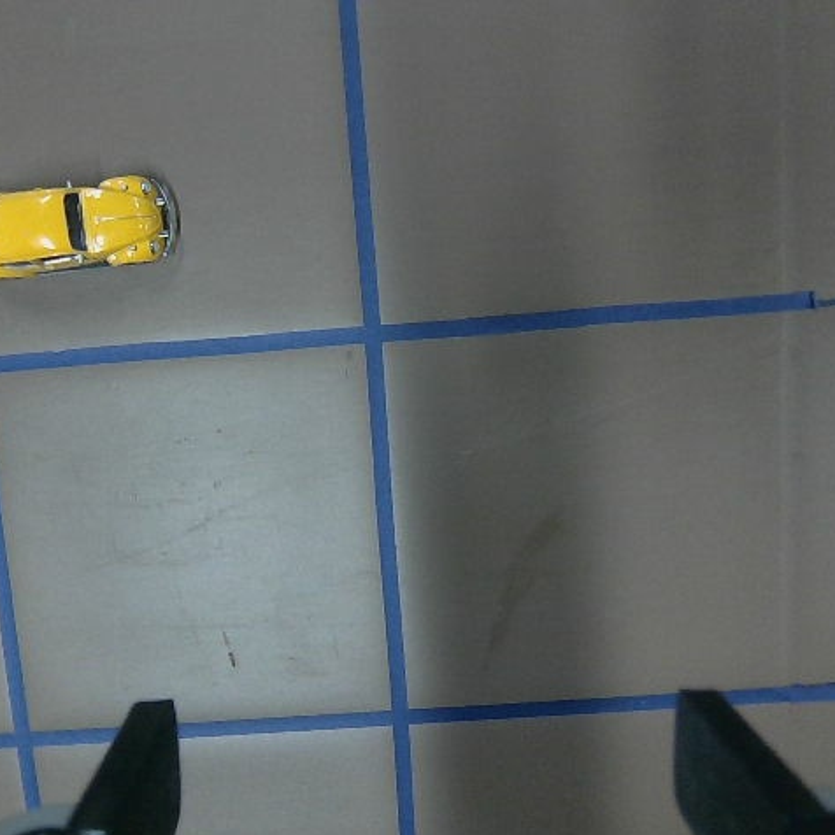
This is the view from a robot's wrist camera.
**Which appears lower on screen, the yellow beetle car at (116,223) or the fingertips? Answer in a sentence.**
In the picture, the fingertips appear lower than the yellow beetle car at (116,223).

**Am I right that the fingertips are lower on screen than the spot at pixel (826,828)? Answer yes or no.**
No.

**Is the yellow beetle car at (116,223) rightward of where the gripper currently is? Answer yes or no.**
no

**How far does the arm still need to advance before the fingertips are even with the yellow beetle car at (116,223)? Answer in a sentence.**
The yellow beetle car at (116,223) lies ahead of the gripper tips, along the gripper axis, by 30.1 cm.

